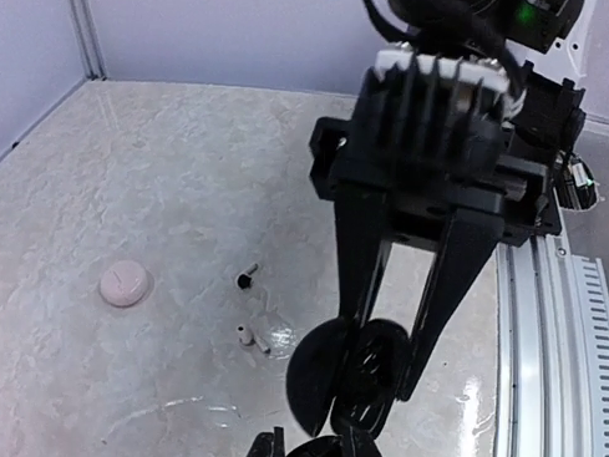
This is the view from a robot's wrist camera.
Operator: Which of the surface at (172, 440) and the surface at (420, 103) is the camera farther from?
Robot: The surface at (172, 440).
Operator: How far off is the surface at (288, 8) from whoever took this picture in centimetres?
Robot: 63.9 cm.
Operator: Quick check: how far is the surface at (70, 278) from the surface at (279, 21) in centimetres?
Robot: 50.1 cm.
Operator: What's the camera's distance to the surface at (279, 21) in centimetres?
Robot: 65.9 cm.
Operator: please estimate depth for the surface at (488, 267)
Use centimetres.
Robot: 41.3 cm.
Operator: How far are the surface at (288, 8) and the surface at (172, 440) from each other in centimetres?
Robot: 61.8 cm.
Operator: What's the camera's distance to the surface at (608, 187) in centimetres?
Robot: 49.1 cm.
